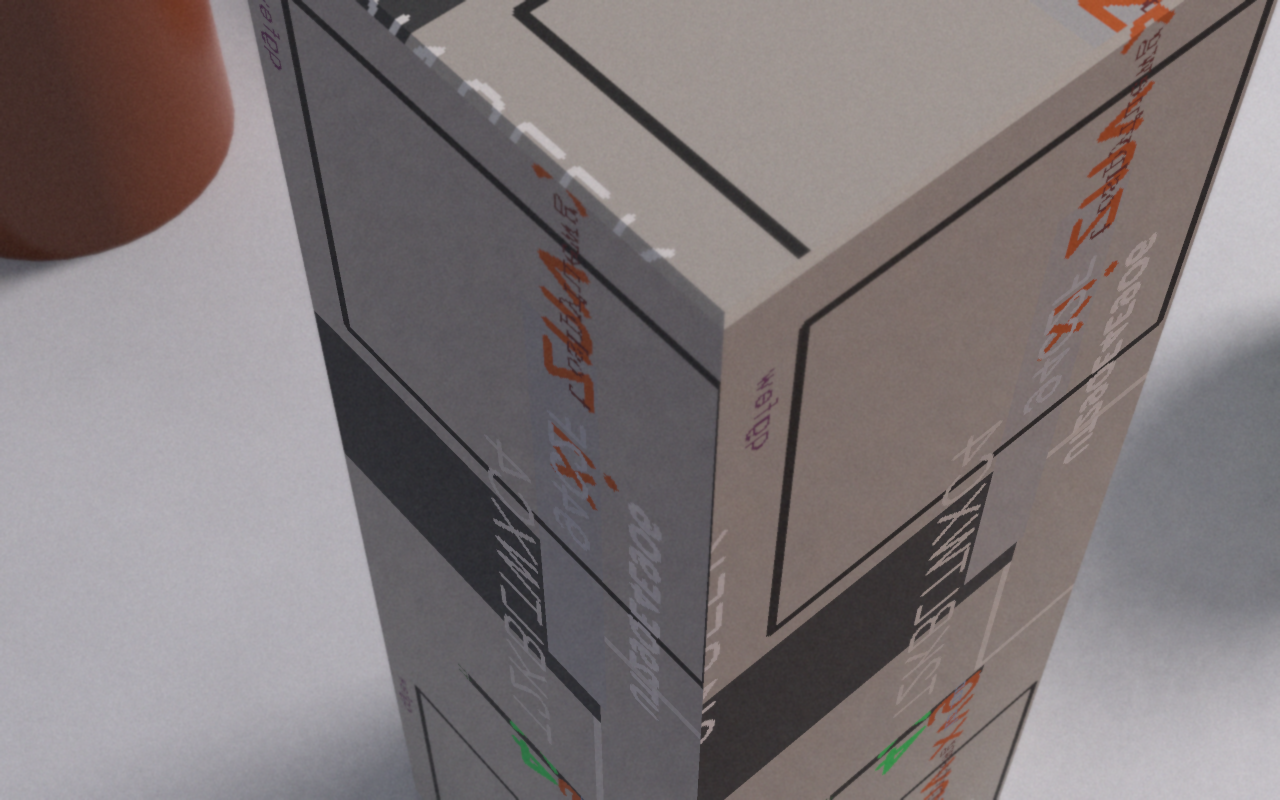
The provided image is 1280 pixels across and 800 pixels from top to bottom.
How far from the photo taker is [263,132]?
440 millimetres

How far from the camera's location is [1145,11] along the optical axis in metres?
0.178

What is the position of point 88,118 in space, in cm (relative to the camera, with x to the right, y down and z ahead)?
(-10.5, -5.3, 39.1)

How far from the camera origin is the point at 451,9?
17.8 cm

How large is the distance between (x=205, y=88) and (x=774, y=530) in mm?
255

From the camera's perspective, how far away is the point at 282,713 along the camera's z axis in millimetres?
362

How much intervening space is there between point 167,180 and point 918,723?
21.2 cm

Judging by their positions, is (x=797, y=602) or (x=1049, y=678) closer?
(x=797, y=602)

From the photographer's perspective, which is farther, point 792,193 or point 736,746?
point 736,746

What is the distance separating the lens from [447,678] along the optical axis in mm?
291

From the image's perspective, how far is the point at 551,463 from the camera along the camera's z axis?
0.207 m

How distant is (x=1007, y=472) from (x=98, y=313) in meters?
0.235

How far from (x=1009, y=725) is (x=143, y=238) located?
208 mm

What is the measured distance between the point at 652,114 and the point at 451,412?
61mm

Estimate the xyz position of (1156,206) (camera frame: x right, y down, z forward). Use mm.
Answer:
(52, -20, 209)

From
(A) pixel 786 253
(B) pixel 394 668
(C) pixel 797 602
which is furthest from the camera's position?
(B) pixel 394 668

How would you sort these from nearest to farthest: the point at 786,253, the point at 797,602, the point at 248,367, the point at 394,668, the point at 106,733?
the point at 786,253, the point at 797,602, the point at 394,668, the point at 106,733, the point at 248,367

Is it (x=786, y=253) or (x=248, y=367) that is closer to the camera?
(x=786, y=253)

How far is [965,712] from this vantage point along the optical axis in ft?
0.956

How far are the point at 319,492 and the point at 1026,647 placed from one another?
0.495 ft

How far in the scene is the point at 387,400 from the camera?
23.9 cm

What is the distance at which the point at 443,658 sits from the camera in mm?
286

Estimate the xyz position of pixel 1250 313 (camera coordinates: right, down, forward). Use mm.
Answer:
(122, -17, 412)
